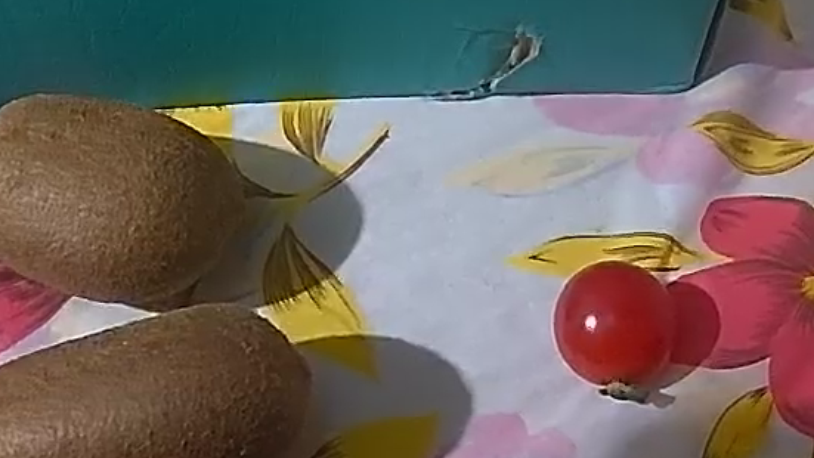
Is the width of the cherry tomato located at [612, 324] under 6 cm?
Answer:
yes
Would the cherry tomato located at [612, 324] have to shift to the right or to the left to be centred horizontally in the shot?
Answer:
left
